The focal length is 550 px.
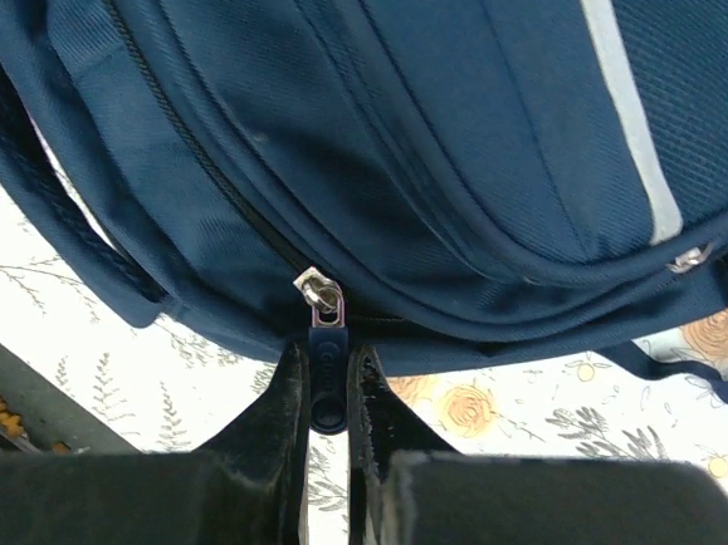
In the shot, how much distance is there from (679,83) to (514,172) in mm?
46

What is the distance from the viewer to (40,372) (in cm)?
24.7

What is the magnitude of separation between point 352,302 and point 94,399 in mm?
179

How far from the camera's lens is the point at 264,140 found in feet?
0.38

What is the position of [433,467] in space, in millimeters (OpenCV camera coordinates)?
(4, 12, 33)

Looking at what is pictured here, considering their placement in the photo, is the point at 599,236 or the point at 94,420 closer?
the point at 599,236

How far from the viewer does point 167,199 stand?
0.13 meters

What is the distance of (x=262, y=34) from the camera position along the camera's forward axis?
113 millimetres

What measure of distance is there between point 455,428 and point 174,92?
0.21 metres

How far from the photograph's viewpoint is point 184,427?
0.26 m

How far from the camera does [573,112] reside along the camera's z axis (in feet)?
0.41

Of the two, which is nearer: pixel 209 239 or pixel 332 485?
pixel 332 485

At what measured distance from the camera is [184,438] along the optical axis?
0.840ft

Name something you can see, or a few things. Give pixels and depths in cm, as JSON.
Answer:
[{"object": "bag", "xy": [424, 133], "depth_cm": 11.6}]

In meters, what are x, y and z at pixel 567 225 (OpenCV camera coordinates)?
(0.047, -0.011, 0.129)

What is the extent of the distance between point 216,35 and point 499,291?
90 mm

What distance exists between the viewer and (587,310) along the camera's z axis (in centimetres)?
15.5

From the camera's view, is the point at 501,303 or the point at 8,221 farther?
the point at 8,221
